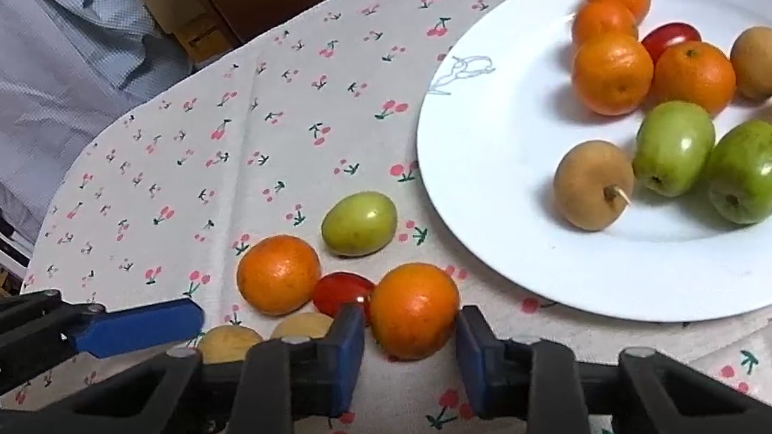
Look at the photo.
### Is the green fruit at x=357, y=226's width bigger than 60 millimeters? (yes/no)
no

